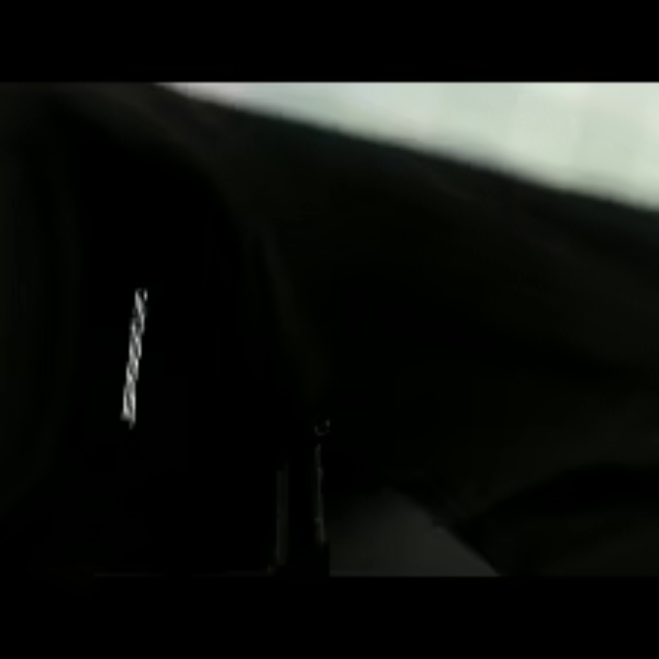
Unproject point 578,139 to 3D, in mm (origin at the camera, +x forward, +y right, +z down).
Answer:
(309, 119, -88)

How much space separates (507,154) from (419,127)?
4.5 centimetres

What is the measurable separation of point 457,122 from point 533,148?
0.137ft

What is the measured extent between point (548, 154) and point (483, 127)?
1.46 inches

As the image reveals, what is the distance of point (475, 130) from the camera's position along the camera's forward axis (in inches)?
11.18

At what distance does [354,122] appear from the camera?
25.8cm

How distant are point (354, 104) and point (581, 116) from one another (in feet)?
0.37

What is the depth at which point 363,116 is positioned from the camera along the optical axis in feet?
0.85

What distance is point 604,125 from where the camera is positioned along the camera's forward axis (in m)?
0.32

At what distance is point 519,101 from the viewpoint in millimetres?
291

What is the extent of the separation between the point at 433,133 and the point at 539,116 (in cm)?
5.6

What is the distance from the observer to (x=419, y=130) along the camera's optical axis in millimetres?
272

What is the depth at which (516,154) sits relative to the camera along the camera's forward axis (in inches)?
11.59

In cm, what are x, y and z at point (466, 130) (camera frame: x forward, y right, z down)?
(28.2, 6.4, -8.4)

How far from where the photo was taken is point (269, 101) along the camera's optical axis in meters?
0.24

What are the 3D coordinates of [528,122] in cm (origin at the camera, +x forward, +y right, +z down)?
(29.5, 9.2, -9.2)

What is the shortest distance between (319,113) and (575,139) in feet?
0.41

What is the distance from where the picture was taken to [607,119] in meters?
0.32
